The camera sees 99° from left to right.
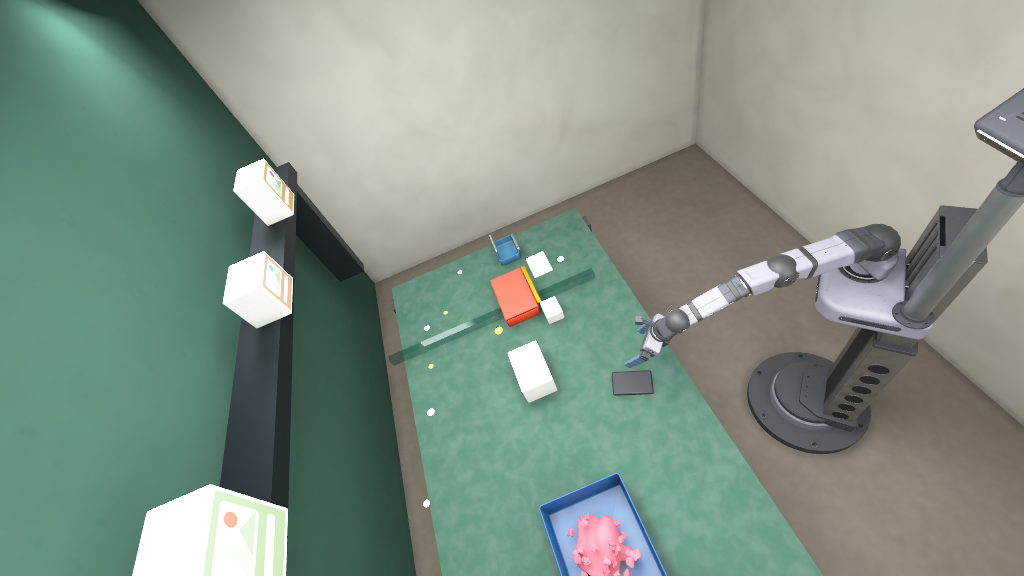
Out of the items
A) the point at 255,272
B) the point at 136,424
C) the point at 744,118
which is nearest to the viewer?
the point at 136,424

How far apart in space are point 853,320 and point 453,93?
85.41 inches

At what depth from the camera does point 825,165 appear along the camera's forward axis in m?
2.22

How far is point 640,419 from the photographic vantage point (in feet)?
4.89

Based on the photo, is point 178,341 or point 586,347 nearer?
point 178,341

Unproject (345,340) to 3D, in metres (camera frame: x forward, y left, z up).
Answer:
(2.402, 0.911, -0.287)

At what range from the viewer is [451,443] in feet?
5.32

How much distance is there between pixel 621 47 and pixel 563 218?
1.24m

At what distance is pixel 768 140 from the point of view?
254.1 cm

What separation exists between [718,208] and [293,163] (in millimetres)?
2642

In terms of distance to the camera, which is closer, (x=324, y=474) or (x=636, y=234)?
(x=324, y=474)

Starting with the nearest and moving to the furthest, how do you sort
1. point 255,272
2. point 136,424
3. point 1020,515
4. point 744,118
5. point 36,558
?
point 36,558 → point 136,424 → point 255,272 → point 1020,515 → point 744,118

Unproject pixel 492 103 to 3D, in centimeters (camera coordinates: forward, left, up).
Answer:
(261.4, 11.6, 109.8)

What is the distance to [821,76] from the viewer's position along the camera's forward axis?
2025 millimetres

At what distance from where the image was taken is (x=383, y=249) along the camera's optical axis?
313.7 centimetres

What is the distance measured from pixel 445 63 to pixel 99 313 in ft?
6.33

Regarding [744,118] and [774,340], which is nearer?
[774,340]

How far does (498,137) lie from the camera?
9.137 ft

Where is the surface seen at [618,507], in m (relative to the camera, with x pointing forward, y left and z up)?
(1.348, -0.327, -0.674)

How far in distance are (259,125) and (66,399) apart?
1.80m

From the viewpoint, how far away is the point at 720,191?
9.752 feet

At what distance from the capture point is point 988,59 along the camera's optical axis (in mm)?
1408

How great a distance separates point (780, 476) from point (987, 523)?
67.6 centimetres
